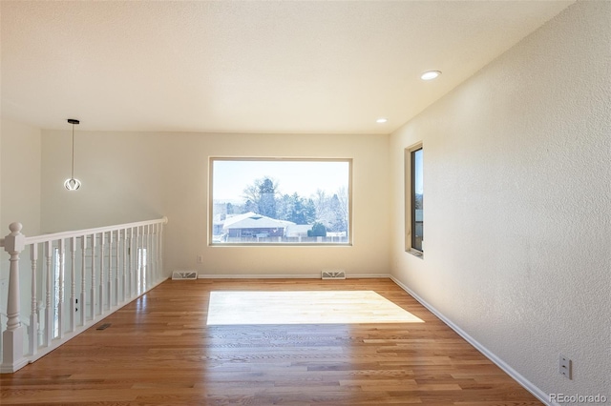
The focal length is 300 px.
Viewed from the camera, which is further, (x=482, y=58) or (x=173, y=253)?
(x=173, y=253)

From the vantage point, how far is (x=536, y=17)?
5.95 feet

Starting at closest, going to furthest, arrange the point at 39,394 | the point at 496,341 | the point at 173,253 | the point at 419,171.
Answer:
the point at 39,394 < the point at 496,341 < the point at 419,171 < the point at 173,253

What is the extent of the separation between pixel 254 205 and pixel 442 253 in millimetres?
2966

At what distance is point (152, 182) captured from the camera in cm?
478

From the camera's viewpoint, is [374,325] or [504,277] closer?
[504,277]

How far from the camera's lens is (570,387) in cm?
169

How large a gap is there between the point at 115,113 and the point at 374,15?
11.4 ft

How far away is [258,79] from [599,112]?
235cm

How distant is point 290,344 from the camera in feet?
8.39

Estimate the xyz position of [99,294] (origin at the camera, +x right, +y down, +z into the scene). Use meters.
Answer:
(-2.17, 0.97, 3.20)

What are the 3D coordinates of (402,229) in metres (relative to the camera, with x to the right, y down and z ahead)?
(1.40, 0.38, 4.38)

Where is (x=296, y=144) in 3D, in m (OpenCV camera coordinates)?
(-0.15, -0.95, 4.90)

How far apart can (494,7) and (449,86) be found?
119cm

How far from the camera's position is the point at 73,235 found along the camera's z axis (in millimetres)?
2799

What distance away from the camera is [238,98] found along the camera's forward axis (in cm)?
322

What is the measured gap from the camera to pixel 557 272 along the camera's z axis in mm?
1781

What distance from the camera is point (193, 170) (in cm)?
482

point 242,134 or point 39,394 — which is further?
point 242,134

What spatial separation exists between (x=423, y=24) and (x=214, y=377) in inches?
106

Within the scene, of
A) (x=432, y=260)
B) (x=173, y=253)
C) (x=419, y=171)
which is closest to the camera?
(x=432, y=260)

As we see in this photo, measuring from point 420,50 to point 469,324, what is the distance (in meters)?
2.30

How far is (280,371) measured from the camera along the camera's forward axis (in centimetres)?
215
